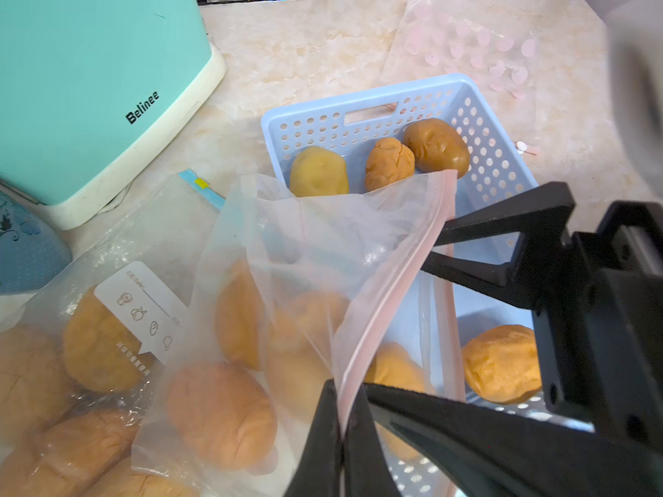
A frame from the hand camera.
Comparing the blue basket at pixel (368,93) and the point at (523,256), the smaller distance from the camera belongs to the point at (523,256).
Measured from the camera, the farther of the point at (364,46) and the point at (571,204) is the point at (364,46).
The camera is separated from the point at (299,86) by 15.6 inches.
